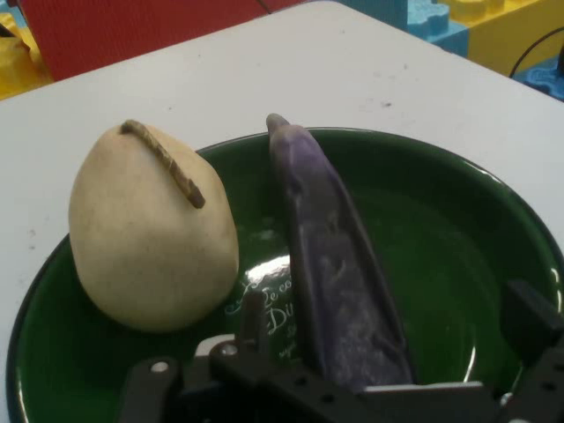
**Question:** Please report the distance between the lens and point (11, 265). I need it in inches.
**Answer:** Point (11, 265) has a depth from the camera of 11.7 inches.

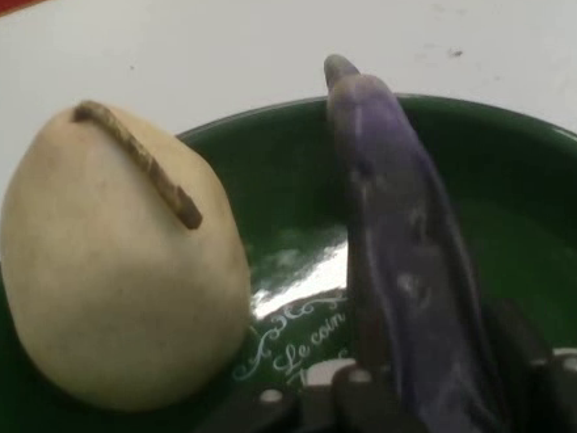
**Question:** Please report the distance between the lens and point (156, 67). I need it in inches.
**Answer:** Point (156, 67) has a depth from the camera of 16.2 inches.

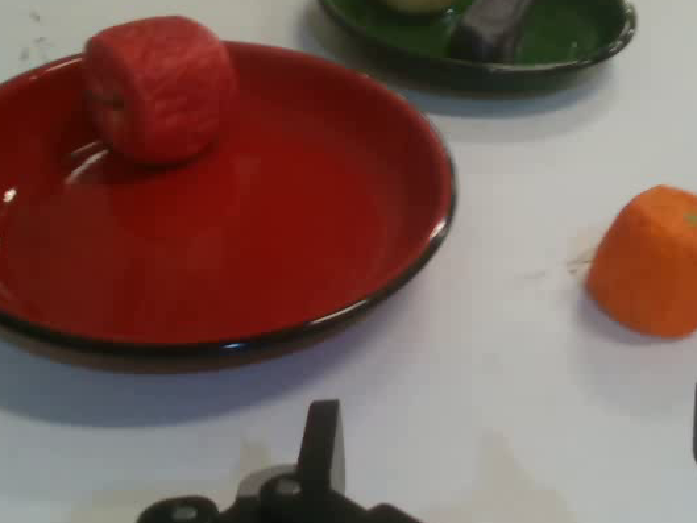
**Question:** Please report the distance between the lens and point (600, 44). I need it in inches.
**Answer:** Point (600, 44) has a depth from the camera of 21.3 inches.

